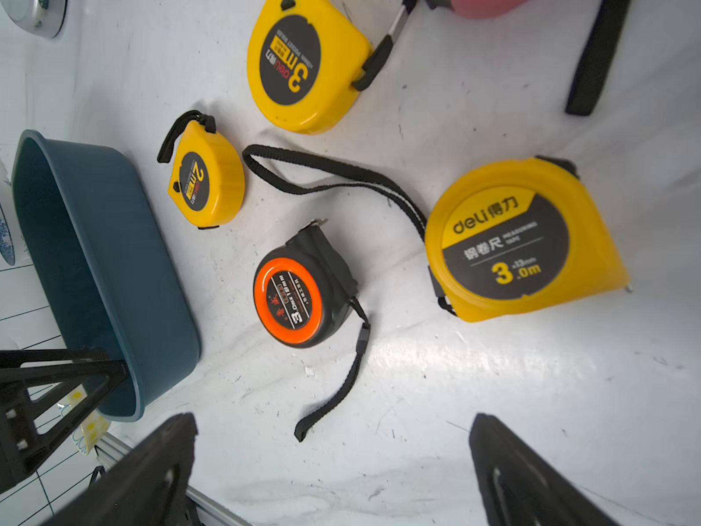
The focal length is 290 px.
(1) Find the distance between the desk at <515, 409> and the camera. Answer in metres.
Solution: 0.146 m
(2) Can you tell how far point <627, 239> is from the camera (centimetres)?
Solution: 11.3 cm
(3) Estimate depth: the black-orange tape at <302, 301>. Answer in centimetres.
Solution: 15.3 cm
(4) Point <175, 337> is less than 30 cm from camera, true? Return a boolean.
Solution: true
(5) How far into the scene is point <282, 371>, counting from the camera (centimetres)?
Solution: 22.7 cm
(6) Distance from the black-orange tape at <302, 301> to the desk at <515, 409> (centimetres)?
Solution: 11.5 cm
